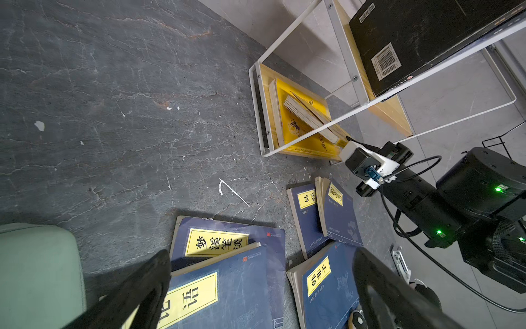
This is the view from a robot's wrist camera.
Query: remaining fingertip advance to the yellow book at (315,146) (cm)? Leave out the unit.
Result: 32.6
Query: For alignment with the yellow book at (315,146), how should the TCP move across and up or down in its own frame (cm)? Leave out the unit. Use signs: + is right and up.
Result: [+12.5, -8.4]
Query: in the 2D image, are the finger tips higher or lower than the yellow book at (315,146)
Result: lower
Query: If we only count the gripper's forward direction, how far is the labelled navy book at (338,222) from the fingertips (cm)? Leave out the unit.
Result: 26.1
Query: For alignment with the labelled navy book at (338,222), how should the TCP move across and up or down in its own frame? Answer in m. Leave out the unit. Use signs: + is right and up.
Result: [+0.184, -0.239]
